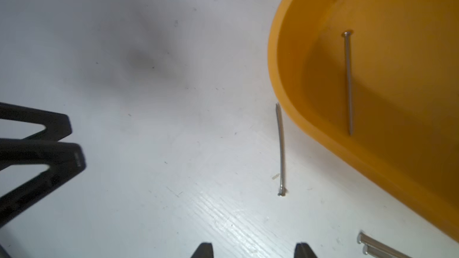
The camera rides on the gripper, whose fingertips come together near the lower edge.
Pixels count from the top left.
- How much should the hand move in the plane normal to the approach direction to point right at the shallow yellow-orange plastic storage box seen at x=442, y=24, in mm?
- right by 133 mm, then up by 93 mm
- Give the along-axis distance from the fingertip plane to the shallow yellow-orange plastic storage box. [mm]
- 99 mm
